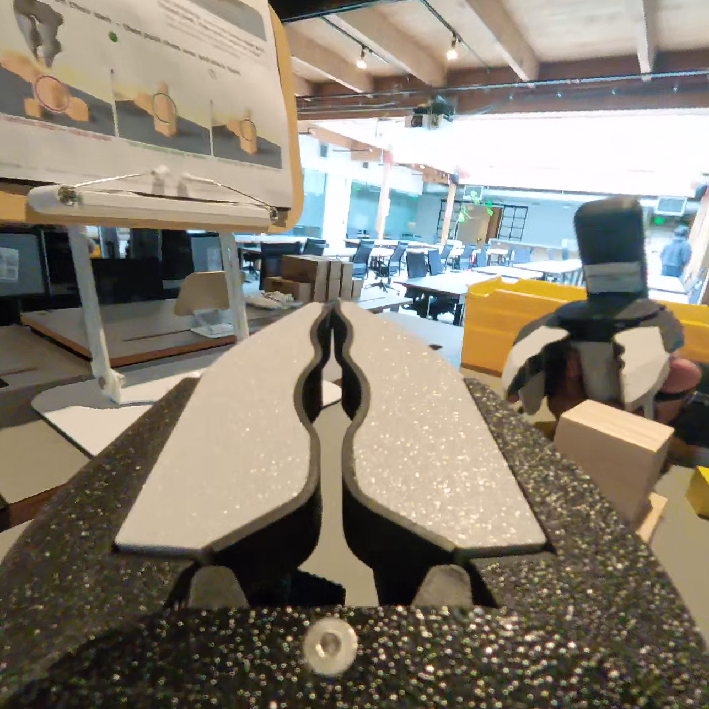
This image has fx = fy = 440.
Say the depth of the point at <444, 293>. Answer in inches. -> Looks like 163.4 in.
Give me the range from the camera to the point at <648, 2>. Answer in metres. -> The depth is 3.818 m.
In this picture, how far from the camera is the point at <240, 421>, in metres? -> 0.085 m from the camera.
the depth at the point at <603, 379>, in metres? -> Somewhere near 0.351 m.
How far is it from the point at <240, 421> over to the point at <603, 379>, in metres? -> I'd say 0.340 m.
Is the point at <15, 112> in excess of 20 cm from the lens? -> yes
